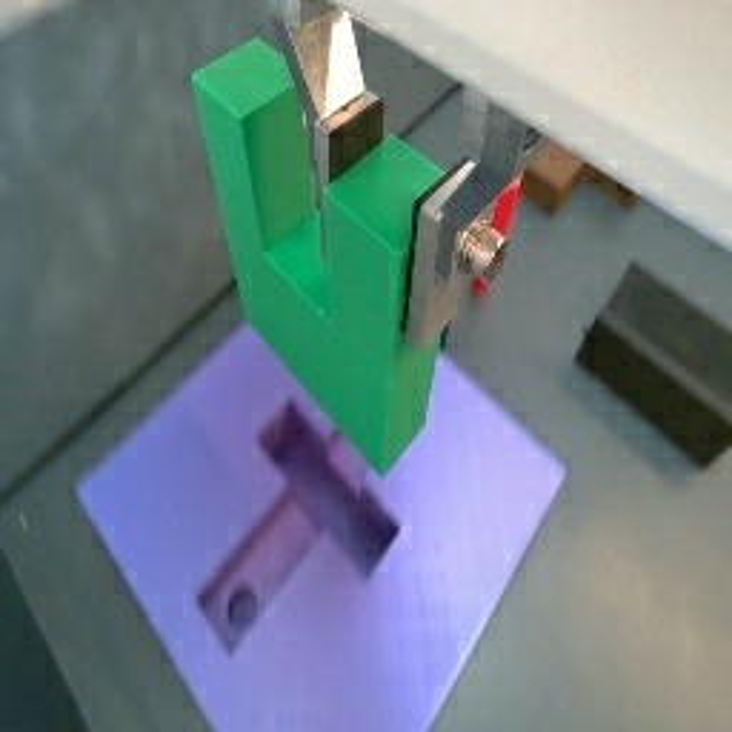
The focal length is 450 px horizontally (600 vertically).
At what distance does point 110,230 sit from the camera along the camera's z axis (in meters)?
0.361

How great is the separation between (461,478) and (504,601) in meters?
0.079

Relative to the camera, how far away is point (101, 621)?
0.989 feet

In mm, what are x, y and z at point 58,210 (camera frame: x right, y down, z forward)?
(-229, -91, 339)

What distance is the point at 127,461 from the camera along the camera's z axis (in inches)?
11.60

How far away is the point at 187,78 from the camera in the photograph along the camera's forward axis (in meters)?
0.388

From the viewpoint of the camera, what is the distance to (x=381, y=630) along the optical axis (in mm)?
255

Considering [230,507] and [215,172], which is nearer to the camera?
[215,172]

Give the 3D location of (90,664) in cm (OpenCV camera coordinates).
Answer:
(-17.5, 14.5, 29.0)

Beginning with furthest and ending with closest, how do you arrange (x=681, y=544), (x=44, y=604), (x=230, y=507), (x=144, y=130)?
(x=144, y=130), (x=681, y=544), (x=44, y=604), (x=230, y=507)

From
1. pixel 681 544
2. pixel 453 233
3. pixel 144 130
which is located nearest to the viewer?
pixel 453 233

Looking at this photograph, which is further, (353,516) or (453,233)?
(353,516)

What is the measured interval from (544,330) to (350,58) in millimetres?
339

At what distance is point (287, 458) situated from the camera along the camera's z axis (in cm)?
30.8

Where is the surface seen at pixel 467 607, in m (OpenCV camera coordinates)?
(0.064, 0.105, 0.261)

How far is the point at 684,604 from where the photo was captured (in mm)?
315

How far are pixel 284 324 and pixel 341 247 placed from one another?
2.77 inches

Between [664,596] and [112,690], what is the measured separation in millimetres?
379

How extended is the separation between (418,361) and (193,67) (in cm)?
34.1

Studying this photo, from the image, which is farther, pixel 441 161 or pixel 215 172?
pixel 441 161

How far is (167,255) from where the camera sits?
0.389 m

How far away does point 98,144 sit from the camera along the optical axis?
1.155 ft

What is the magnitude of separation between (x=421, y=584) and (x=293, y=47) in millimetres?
225
